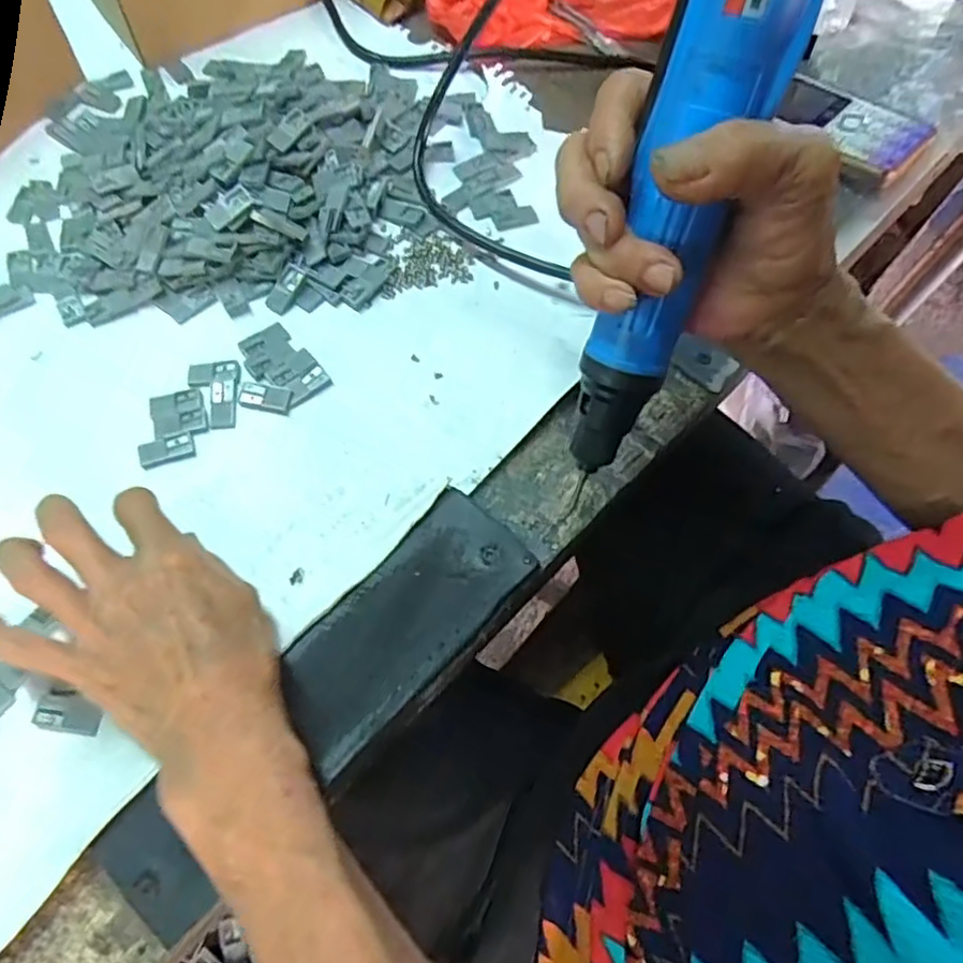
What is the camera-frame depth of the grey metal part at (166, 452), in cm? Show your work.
Edge pixels: (138, 459), (195, 442)
Real size across the view ≈ 3.1 cm
Size in pixels = √((195 − 138)² + (459 − 442)²) = 59 px
Focal length ≈ 660 px
Distance from the camera = focal length × real size / size in pixels = 660 × 3.1 / 59 = 34.7 cm
